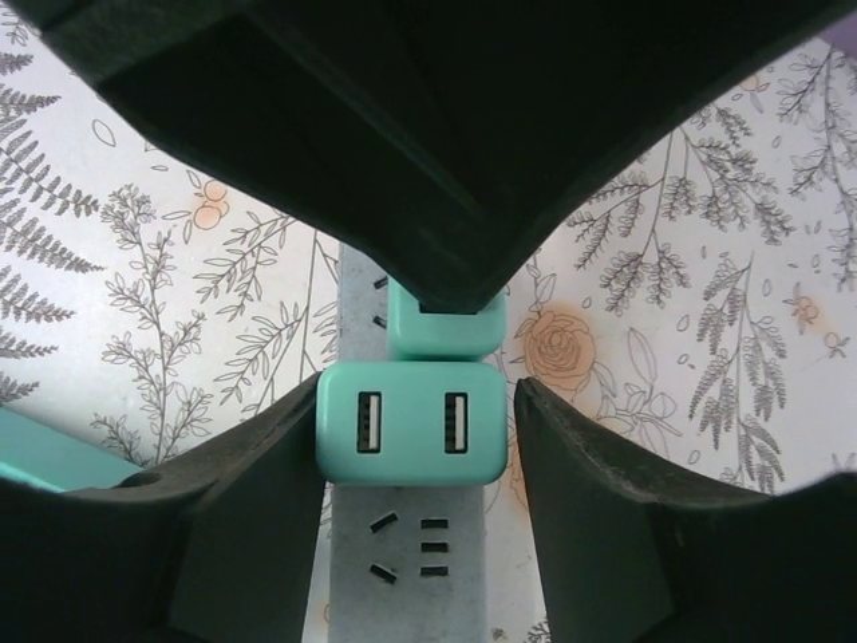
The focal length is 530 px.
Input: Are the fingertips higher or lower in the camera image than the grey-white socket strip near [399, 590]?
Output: Higher.
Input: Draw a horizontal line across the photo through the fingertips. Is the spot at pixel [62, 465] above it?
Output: No.
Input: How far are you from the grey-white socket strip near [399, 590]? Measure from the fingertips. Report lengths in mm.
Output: 56 millimeters.
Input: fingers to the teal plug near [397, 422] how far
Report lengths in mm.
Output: 41 millimeters.
